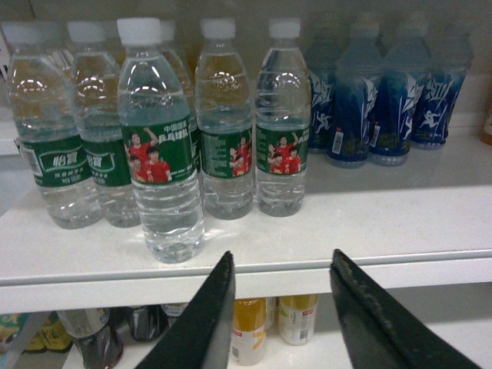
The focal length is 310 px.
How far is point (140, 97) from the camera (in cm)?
24.0
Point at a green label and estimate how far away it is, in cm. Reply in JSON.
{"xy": [226, 153], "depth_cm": 33.6}
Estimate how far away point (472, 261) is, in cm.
32.9
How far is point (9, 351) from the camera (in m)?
0.46
